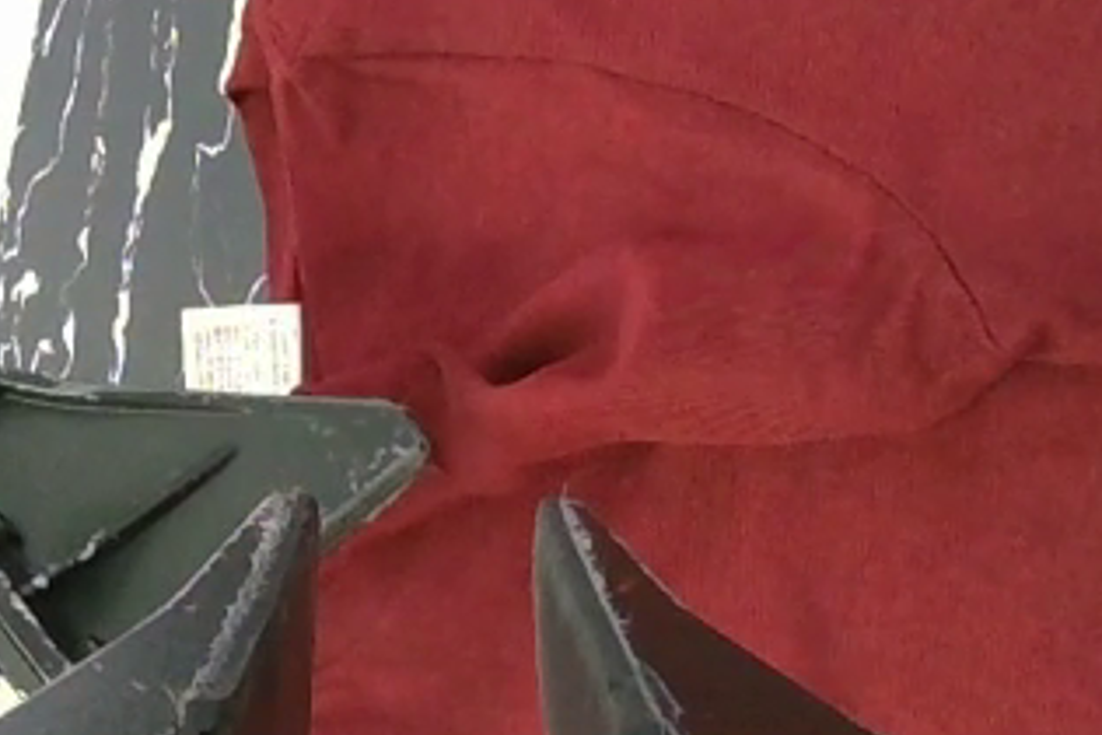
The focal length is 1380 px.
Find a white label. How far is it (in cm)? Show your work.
Location: (239, 348)
Edges: (183, 350), (299, 350)
Apparent size = 299 - 183 = 116 px
True size ~ 3.3 cm
Distance from the camera = focal length * true size / apparent size = 1380 * 3.3 / 116 = 39.3 cm
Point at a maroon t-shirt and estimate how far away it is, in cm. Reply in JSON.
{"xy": [949, 166], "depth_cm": 24.1}
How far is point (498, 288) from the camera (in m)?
0.331
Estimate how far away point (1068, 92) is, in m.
0.226
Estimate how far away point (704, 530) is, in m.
0.285
